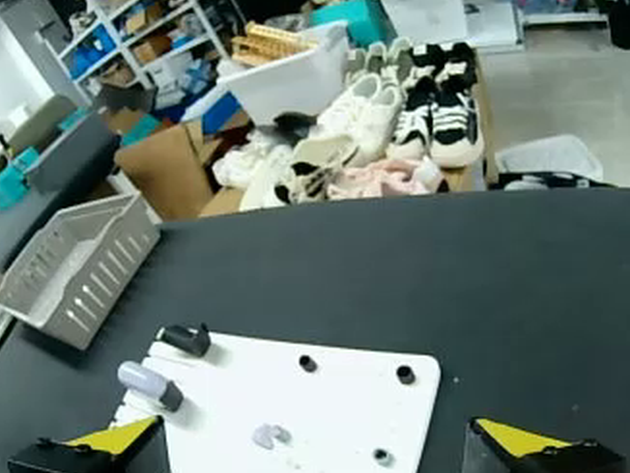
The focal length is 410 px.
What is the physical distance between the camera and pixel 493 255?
32.4cm

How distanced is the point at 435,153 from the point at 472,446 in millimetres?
778

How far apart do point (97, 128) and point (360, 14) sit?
105.3 centimetres

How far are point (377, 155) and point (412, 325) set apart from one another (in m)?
0.68

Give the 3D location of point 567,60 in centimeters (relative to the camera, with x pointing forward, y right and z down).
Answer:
(198.5, 152.3, -111.7)

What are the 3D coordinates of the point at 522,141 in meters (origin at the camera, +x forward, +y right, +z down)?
(1.622, 0.920, -0.440)

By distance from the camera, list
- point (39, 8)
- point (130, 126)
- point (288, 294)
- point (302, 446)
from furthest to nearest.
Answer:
point (39, 8)
point (130, 126)
point (288, 294)
point (302, 446)

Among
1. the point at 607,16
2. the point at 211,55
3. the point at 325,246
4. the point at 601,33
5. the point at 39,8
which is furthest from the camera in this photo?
the point at 39,8

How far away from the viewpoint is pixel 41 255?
694 millimetres

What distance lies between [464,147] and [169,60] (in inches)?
133.57

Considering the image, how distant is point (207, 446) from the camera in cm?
29.0

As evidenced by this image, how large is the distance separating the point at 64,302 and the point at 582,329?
55.4 centimetres

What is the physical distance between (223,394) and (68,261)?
0.59 meters

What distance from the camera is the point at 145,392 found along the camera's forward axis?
0.31 meters

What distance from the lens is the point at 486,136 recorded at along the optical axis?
1.02 meters

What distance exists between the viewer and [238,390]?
1.049 feet

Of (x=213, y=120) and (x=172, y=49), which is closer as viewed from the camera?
(x=213, y=120)

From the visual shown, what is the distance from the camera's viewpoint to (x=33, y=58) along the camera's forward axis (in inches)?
147.30

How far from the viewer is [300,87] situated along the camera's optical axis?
3.933 ft

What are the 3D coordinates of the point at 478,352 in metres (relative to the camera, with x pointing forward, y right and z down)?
(0.268, 0.118, 0.082)

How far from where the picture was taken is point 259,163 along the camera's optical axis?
107.7 centimetres

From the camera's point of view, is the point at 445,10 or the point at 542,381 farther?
the point at 445,10
